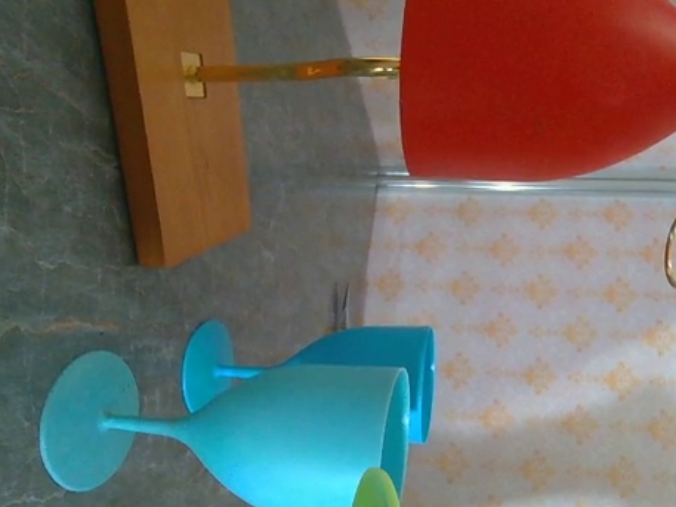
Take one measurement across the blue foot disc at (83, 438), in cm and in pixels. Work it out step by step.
Physical size ≈ 7.3 cm
Opposite edges: (67, 487), (111, 354)
Size in pixels = sqrt((111 - 67)^2 + (487 - 354)^2) = 140 px
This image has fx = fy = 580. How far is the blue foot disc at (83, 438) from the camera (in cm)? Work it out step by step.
Depth = focal length * physical size / size in pixels = 580 * 7.3 / 140 = 30.2 cm
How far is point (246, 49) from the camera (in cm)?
46.6
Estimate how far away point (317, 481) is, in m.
0.254
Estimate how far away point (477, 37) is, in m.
0.183
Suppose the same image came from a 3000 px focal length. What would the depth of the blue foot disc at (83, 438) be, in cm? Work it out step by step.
Depth = focal length * physical size / size in pixels = 3000 * 7.3 / 140 = 156.4 cm
